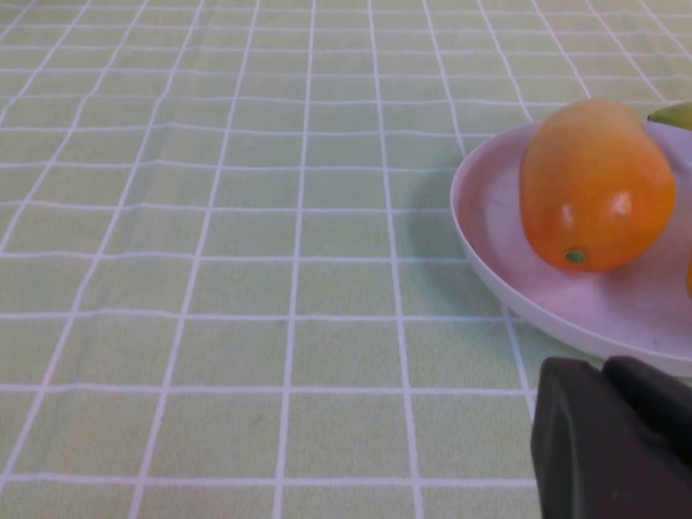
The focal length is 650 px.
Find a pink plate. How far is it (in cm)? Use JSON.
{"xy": [633, 310], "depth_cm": 29.5}
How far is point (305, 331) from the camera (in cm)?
28.7
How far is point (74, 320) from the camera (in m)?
0.292
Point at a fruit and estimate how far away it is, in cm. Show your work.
Location: (597, 181)
Edge pixels: (524, 232), (656, 143)
Span in the image = sqrt((656 - 524)^2 + (232 - 143)^2) = 159 px
Physical span: about 7.1 cm
Distance = focal length * physical span / span in the image = 650 * 7.1 / 159 = 29.0 cm
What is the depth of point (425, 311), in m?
0.295
